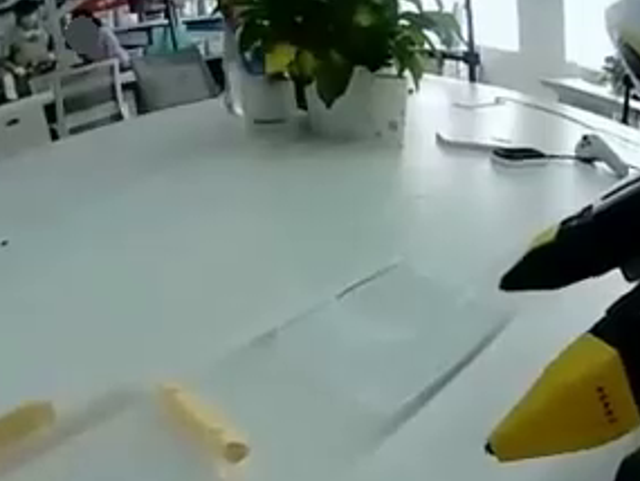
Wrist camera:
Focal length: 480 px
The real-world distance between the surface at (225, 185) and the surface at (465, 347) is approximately 39.6 centimeters.
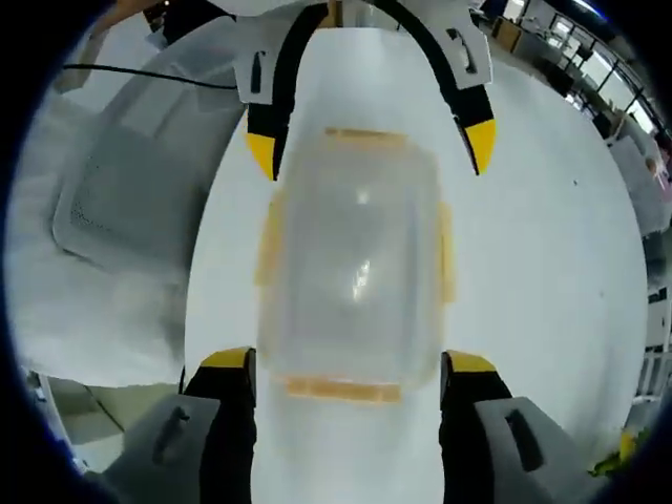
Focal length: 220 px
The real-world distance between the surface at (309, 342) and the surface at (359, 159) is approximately 19.5 centimeters.
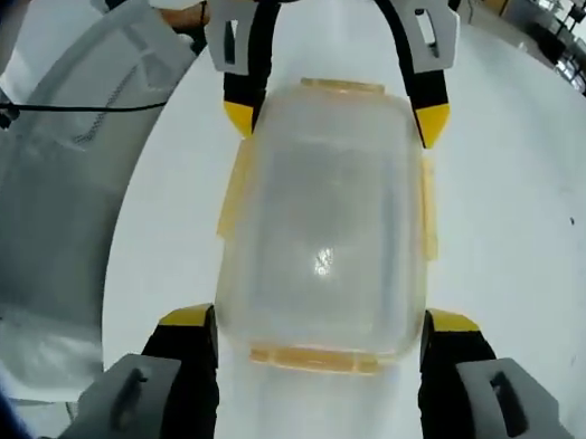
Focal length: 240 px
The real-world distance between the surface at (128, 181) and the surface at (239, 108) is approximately 21.7 centimeters.
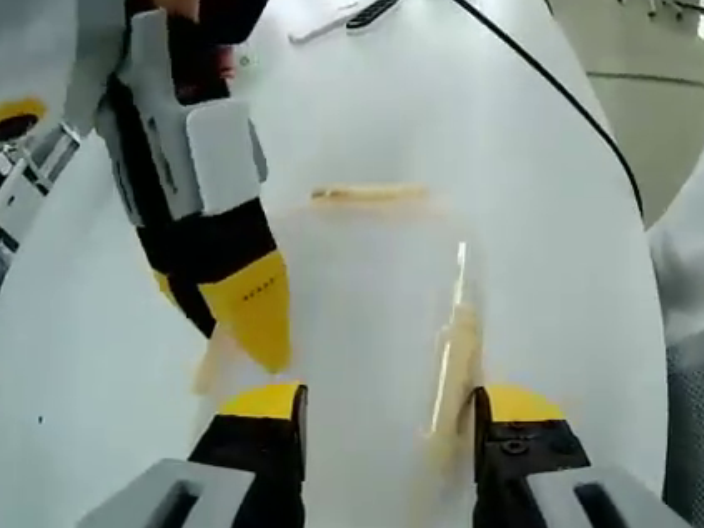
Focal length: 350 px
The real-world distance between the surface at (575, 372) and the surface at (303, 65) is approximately 49.5 centimeters.
